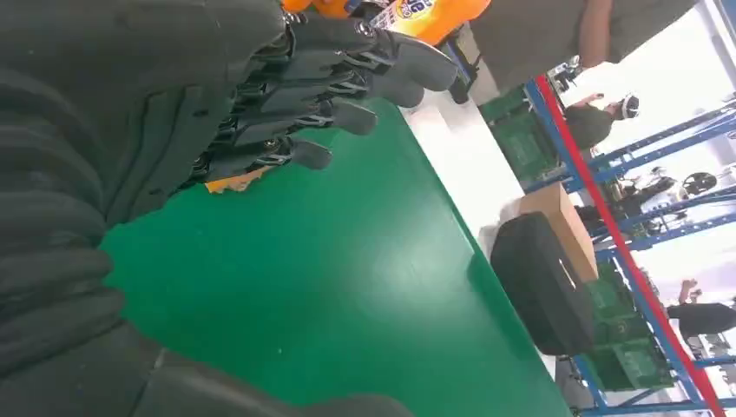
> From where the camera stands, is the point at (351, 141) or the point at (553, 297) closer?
point at (351, 141)
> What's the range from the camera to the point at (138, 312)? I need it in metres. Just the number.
0.235
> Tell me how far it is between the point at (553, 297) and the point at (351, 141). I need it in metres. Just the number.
0.507
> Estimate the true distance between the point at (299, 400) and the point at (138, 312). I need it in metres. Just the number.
0.140
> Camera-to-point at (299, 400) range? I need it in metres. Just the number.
0.297
